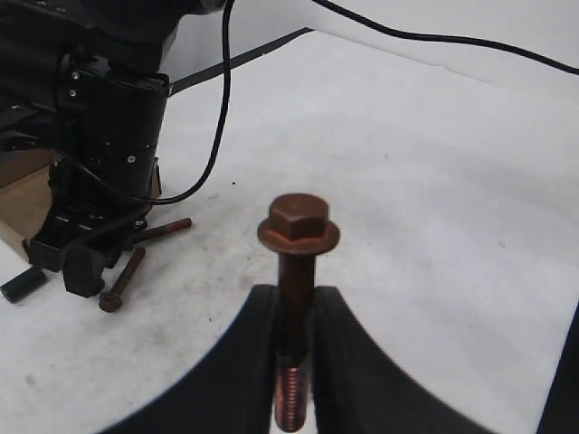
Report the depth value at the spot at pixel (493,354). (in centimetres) I'd estimate 37.0cm.
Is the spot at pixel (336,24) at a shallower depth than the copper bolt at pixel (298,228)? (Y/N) N.
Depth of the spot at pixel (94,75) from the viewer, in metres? 0.295m.
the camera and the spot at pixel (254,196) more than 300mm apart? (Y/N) Y.
